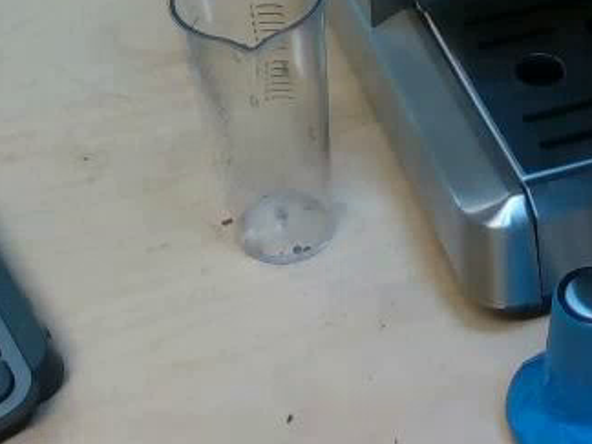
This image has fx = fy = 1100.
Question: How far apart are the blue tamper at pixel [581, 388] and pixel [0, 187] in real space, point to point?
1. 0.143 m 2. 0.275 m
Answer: 2

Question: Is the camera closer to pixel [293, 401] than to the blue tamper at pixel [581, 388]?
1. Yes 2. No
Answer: 2

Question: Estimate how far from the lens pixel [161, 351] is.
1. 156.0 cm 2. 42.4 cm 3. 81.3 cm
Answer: 2

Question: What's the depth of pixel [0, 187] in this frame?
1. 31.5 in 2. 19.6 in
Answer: 2

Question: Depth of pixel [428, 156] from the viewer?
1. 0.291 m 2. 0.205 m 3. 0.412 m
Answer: 3

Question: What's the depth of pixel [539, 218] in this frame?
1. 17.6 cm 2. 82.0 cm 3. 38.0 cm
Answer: 3

